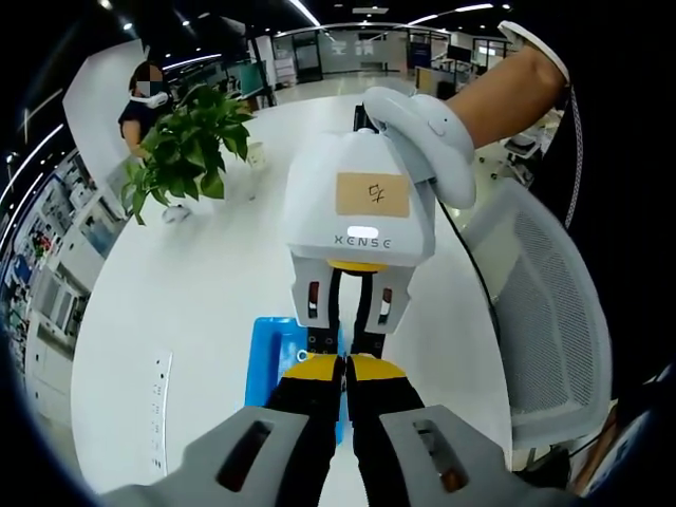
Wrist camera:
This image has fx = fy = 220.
Query: If the robot picked up the blue container at pixel (278, 337) and carried it over to the tan sticker, would it move up or down in the image?
(A) up (B) down
Result: (A) up
Query: Does the tan sticker lie closer to the camera than the blue container at pixel (278, 337), or farther from it?
(A) closer (B) farther
Result: (A) closer
